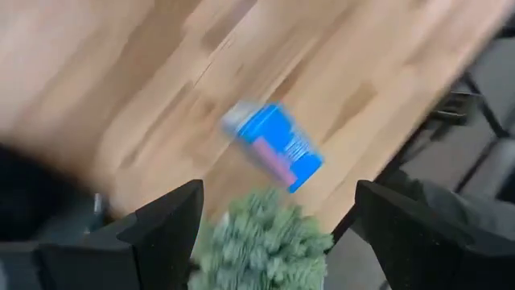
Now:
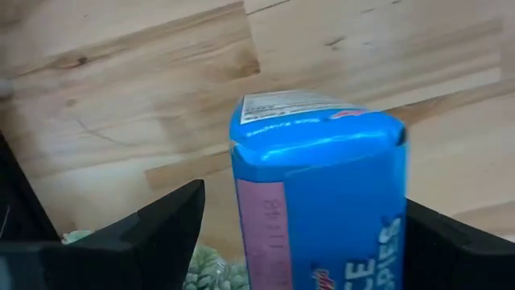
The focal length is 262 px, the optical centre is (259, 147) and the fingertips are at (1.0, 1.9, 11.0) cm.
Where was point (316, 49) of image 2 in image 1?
[232, 80]
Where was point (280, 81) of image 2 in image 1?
[228, 103]
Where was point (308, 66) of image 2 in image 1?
[234, 89]
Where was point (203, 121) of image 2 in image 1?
[207, 143]
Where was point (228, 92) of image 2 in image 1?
[209, 123]
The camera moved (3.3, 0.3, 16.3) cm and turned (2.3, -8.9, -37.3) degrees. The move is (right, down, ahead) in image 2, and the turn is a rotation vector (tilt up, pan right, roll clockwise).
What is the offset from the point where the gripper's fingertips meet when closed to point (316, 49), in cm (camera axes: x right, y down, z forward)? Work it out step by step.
In image 1: (232, 80)
Lens distortion: small
Without the rotation = (232, 80) rotated by (-2.3, 8.9, 37.3) degrees = (313, 100)
Parallax in y = 100 - 49 = 51 px
Pixels from centre = 100 - 147 = -47 px
Depth = (focal length * move down - pixels from centre * move ahead) / parallax = (262 * 0.3 - (-47) * 16.3) / 51 = (78.6 - (-766.1)) / 51 = 844.7 / 51 = 16.6 cm
Right of the camera = (x - centre x) * depth / focal length = (316 - 259) * 16.6 / 262 = 3.6 cm
Down from the camera = (y - centre y) * depth / focal length = (49 - 147) * 16.6 / 262 = -6.2 cm
From the fingertips = (right, down, depth) - fingertips = (3.6, -6.2, 16.6) - (1.0, 1.9, 11.0) = (2.6, -8.1, 5.6) cm
Between the fingers? no
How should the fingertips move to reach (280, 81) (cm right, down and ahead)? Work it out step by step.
In image 1: (228, 103)
Lens distortion: small
Without the rotation = (228, 103) rotated by (-2.3, 8.9, 37.3) degrees = (296, 116)
Parallax in y = 116 - 81 = 35 px
Pixels from centre = 116 - 147 = -31 px
Depth = (focal length * move down - pixels from centre * move ahead) / parallax = (262 * 0.3 - (-31) * 16.3) / 35 = (78.6 - (-505.3)) / 35 = 583.9 / 35 = 16.7 cm
Right of the camera = (x - centre x) * depth / focal length = (280 - 259) * 16.7 / 262 = 1.3 cm
Down from the camera = (y - centre y) * depth / focal length = (81 - 147) * 16.7 / 262 = -4.2 cm
From the fingertips = (right, down, depth) - fingertips = (1.3, -4.2, 16.7) - (1.0, 1.9, 11.0) = (0.3, -6.1, 5.7) cm
Between the fingers? no
